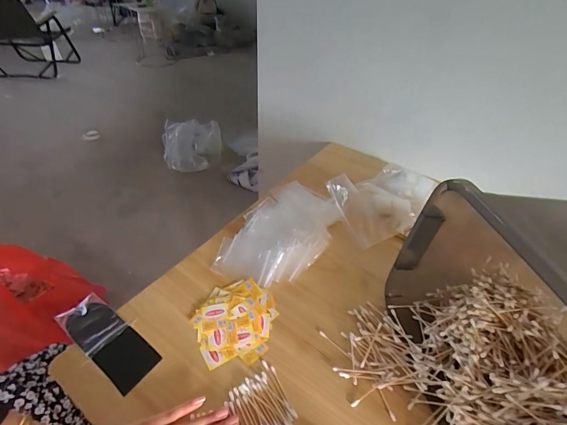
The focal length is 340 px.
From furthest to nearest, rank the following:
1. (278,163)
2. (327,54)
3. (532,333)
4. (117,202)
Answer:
(117,202)
(278,163)
(327,54)
(532,333)

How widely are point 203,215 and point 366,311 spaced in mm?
1066

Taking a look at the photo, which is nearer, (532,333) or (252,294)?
(532,333)

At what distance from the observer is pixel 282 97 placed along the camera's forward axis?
874 millimetres

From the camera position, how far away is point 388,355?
48.1cm

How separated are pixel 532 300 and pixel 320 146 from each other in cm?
61.9

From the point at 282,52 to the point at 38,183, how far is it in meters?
1.515

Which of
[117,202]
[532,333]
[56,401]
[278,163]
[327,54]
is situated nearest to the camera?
[532,333]

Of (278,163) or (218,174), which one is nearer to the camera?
(278,163)

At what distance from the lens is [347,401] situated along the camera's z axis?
440mm

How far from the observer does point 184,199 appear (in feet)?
5.165

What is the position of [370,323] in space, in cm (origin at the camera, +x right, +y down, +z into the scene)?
(13.1, 16.8, 51.4)

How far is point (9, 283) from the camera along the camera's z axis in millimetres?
865

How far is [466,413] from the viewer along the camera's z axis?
396 mm

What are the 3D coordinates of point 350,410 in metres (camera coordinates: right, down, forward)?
(0.085, 0.251, 0.432)

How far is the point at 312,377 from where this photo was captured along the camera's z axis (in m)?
0.464

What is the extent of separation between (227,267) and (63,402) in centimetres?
30.6

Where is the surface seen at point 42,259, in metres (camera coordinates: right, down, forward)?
(-0.669, 0.131, 0.947)

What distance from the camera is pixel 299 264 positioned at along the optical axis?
58.8 centimetres

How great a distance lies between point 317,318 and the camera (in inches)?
20.84

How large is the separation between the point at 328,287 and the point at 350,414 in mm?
194

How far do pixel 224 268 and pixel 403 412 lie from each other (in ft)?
1.112

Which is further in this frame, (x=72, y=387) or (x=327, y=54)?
(x=327, y=54)
